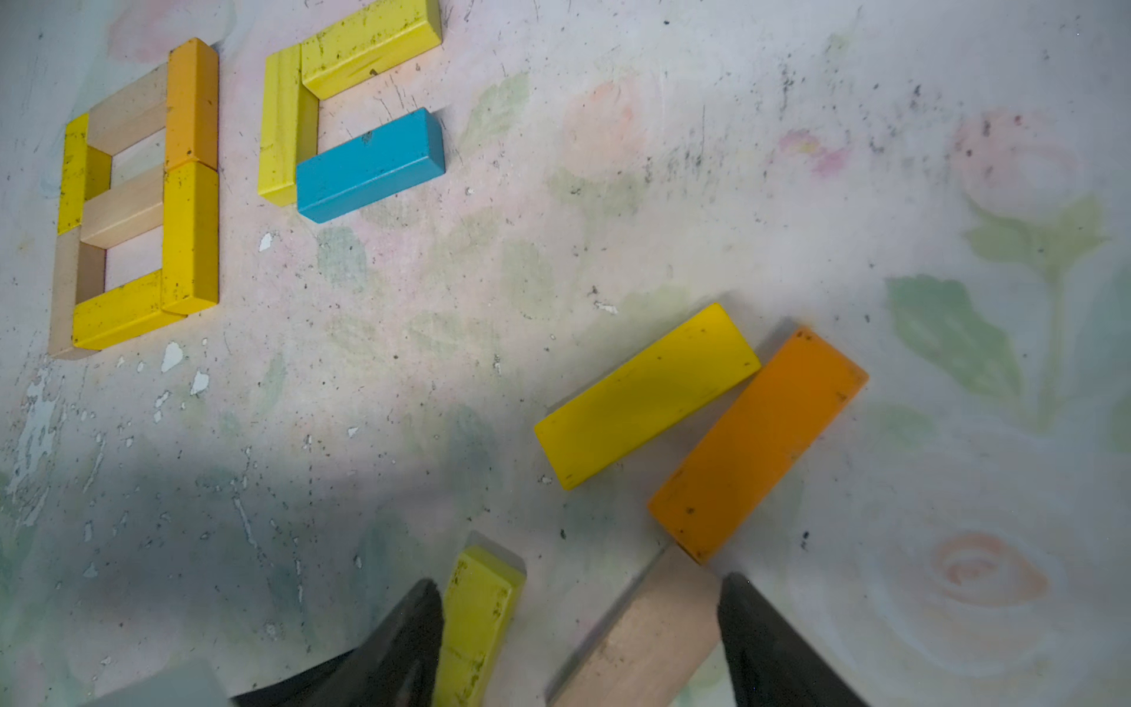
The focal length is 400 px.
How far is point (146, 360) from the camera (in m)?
0.279
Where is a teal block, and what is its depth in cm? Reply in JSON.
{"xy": [390, 158], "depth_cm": 21.5}
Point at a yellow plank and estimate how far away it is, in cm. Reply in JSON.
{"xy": [288, 138], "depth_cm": 24.0}
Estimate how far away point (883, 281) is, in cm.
15.5
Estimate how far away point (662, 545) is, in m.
0.166
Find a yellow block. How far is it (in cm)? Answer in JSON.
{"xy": [701, 359], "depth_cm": 15.6}
